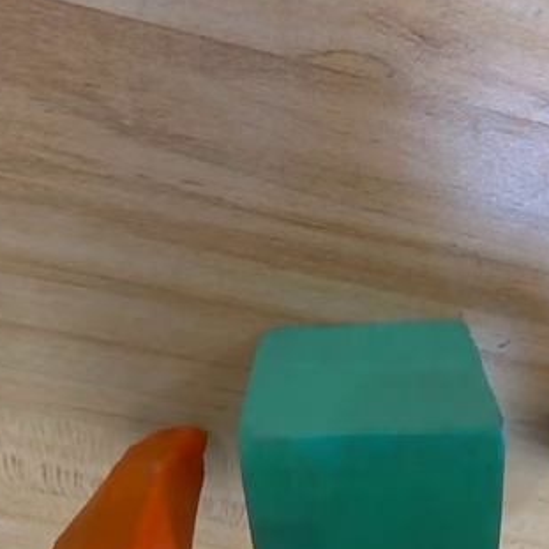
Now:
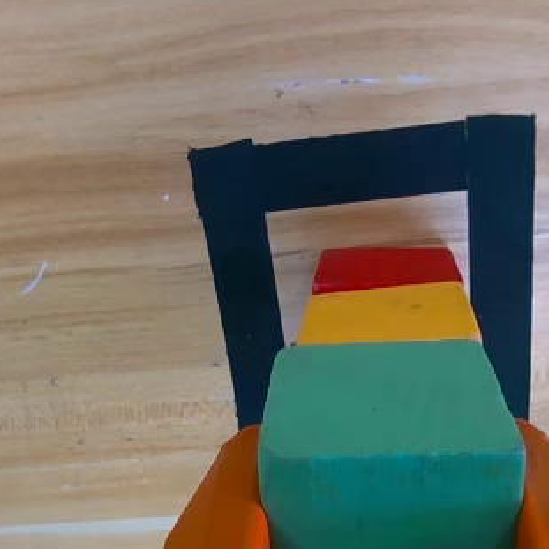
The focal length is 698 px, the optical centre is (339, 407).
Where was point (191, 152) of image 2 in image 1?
out of view
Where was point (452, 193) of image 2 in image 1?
out of view
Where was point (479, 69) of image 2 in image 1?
out of view
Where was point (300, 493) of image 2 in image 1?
moved
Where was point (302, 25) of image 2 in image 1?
out of view
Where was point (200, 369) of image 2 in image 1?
out of view
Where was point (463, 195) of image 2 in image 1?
out of view
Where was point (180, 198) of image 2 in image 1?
out of view
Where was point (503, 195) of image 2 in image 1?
out of view
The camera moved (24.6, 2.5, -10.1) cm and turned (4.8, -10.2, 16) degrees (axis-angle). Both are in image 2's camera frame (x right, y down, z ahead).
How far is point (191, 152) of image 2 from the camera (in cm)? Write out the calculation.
Match in image 1: out of view, so can't triangulate
Estimated depth ≈ 20.8 cm
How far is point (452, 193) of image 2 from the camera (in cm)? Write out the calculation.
Match in image 1: out of view, so can't triangulate
Estimated depth ≈ 21.0 cm
